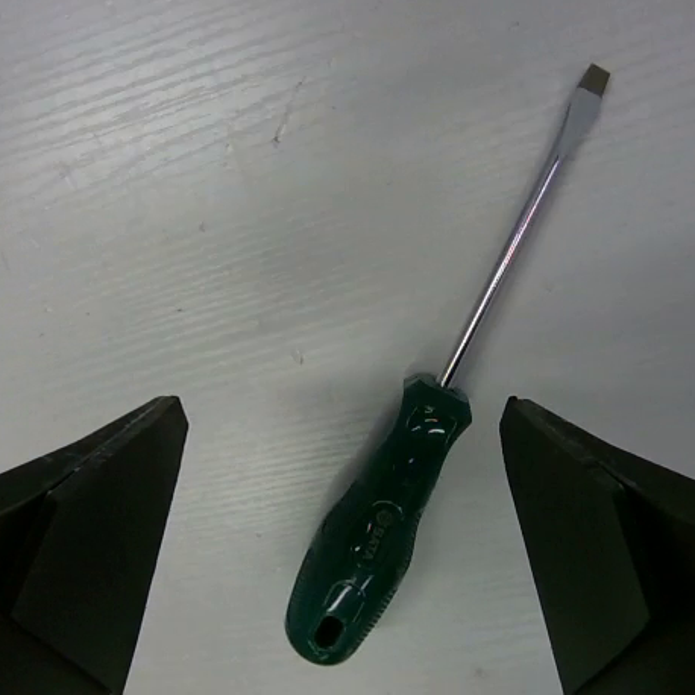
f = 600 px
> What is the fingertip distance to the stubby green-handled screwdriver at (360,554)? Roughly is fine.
6 cm
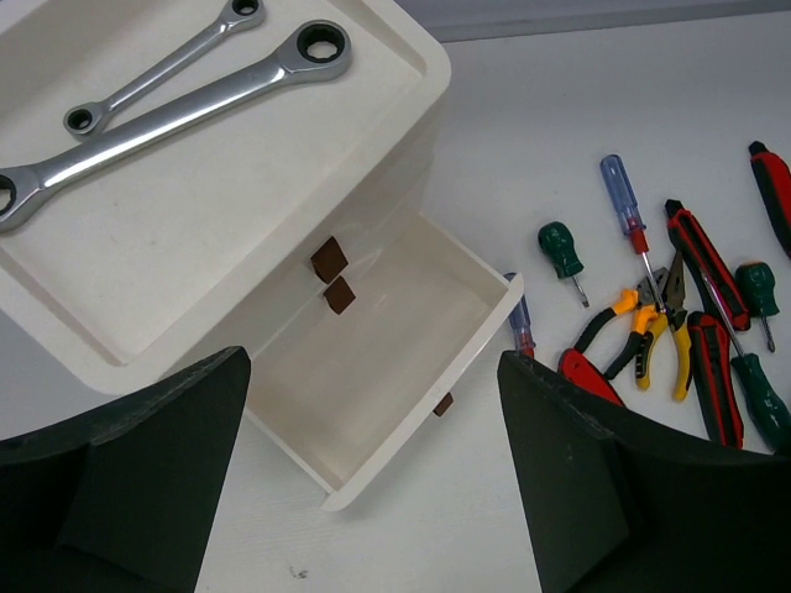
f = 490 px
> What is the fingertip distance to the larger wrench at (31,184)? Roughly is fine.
23 cm
